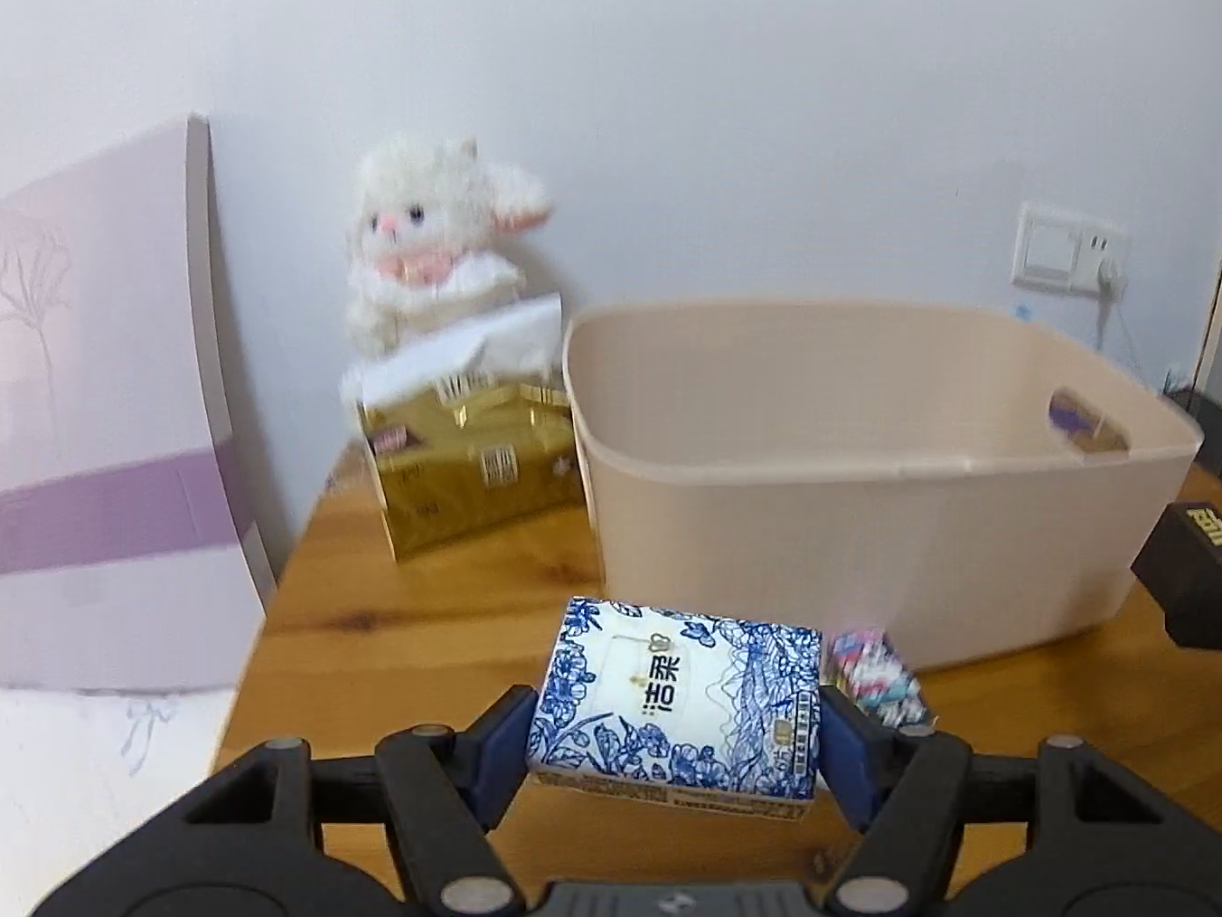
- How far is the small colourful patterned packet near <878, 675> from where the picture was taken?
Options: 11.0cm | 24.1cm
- 24.1cm
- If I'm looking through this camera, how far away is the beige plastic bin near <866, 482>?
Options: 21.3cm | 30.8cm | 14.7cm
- 21.3cm
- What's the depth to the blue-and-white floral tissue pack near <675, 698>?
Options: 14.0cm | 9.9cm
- 14.0cm
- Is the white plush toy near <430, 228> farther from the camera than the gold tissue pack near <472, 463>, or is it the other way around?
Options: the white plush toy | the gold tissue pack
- the white plush toy
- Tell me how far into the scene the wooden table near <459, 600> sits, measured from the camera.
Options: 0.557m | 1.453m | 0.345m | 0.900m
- 0.345m
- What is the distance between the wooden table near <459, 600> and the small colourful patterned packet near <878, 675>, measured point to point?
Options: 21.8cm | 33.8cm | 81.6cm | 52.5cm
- 21.8cm
